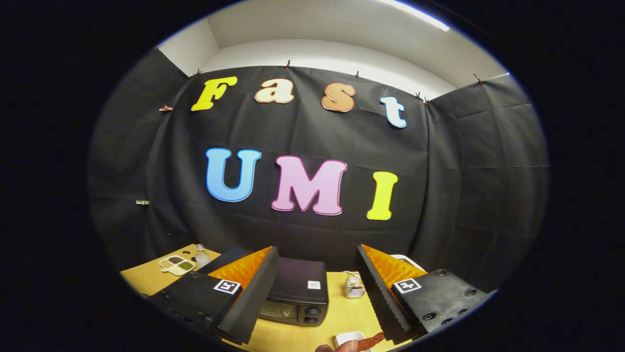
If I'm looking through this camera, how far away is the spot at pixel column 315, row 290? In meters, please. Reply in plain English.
Relative to the camera, the spot at pixel column 315, row 290 sits at a depth of 0.306 metres.
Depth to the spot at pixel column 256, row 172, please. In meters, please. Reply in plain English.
The spot at pixel column 256, row 172 sits 0.759 metres from the camera.
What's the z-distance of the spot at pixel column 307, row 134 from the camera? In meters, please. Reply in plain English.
By my estimate, the spot at pixel column 307, row 134 is 0.795 metres from the camera.
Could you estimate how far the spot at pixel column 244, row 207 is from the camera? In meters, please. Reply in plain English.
The spot at pixel column 244, row 207 has a depth from the camera of 0.746 metres.
